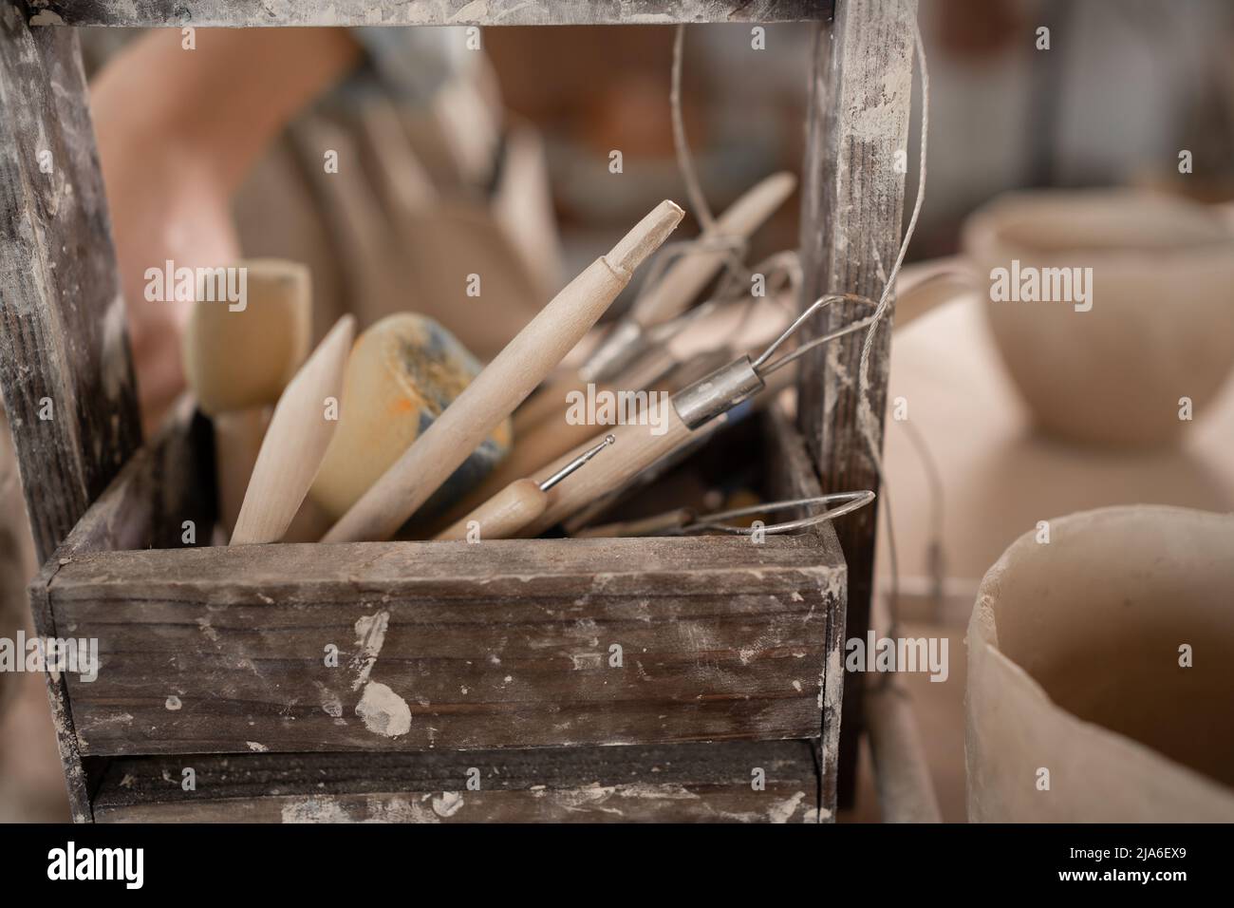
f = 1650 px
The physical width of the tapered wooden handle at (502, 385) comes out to 1.2 centimetres.
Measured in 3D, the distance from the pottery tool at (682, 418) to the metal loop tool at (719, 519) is 4.3 centimetres.
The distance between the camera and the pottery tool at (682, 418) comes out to 41.5 centimetres.
